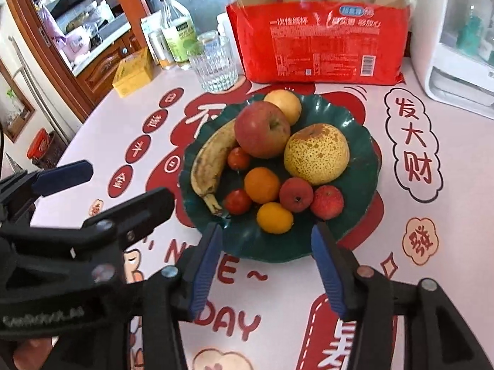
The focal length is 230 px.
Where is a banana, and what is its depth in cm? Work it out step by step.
Position in the image: (209, 164)
Opposite edges: (194, 161), (224, 167)
Size in the image = √((224 - 194)² + (167 - 161)²) = 31 px
Physical size ≈ 3.6 cm
Depth = focal length · physical size / size in the image = 230 · 3.6 / 31 = 26.7 cm
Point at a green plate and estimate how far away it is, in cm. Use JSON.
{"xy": [244, 240], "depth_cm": 21.6}
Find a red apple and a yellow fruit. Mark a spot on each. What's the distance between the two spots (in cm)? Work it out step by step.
Red apple: pixel (262, 129), depth ≈ 23.0 cm
Yellow fruit: pixel (317, 152), depth ≈ 20.9 cm
Difference across the image ≈ 5.8 cm
Depth difference = 23.0 - 20.9 = 2.1 cm
Distance = √(difference across the image² + depth difference²) = √(5.8² + 2.1²) = 6.2 cm
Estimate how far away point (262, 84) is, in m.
0.379
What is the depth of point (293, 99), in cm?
27.4
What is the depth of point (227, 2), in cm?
40.8
